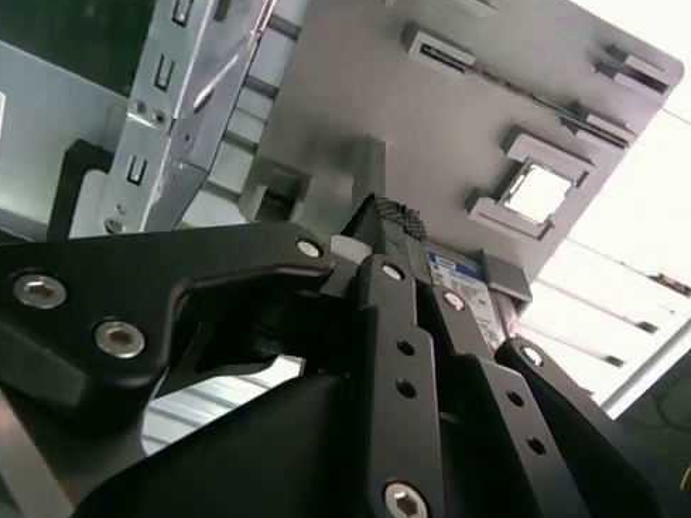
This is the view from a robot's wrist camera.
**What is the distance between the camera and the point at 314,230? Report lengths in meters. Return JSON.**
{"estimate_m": 0.395}

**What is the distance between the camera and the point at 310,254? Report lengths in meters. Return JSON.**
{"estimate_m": 0.115}

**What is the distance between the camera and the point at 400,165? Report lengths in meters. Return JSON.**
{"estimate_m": 0.367}

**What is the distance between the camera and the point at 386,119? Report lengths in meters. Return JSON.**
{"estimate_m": 0.352}

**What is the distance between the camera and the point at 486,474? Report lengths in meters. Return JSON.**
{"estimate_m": 0.086}

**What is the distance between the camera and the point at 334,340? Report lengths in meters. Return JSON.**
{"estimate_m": 0.115}

